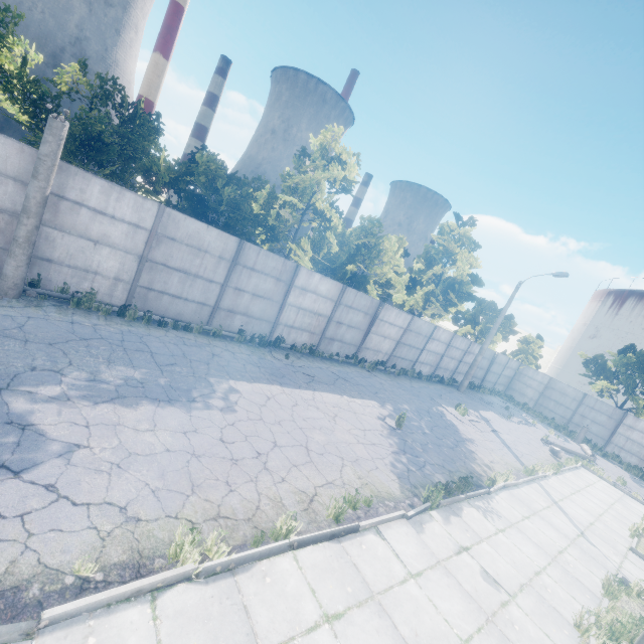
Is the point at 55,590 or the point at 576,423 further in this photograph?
the point at 576,423

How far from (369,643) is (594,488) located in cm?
1710

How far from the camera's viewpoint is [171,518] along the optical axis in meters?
4.57

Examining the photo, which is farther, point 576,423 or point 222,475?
point 576,423

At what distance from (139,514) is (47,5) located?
3091 inches

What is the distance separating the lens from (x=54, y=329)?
7.88m

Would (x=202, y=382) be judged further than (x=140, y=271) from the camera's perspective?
No

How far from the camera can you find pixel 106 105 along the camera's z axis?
37.9 feet

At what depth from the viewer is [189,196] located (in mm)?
13961

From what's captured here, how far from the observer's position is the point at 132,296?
10.9 metres

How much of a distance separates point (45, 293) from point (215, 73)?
89060mm

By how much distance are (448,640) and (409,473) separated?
4230 millimetres

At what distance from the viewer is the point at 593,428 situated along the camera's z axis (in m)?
28.0

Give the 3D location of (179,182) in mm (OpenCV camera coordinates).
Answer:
(-6021, -5894, 13617)

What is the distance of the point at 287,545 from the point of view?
4859 mm

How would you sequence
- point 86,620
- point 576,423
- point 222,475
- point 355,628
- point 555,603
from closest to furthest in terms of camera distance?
point 86,620, point 355,628, point 222,475, point 555,603, point 576,423

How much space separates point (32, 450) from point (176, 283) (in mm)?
7717

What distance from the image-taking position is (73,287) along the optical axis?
995cm

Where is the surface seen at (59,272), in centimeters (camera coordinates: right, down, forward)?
(-783, -149, 962)

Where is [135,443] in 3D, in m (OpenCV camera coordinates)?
(-3.24, 2.10, 5.59)

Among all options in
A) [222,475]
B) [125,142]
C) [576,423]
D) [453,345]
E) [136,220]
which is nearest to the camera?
[222,475]

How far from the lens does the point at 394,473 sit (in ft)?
27.9

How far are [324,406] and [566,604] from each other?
277 inches
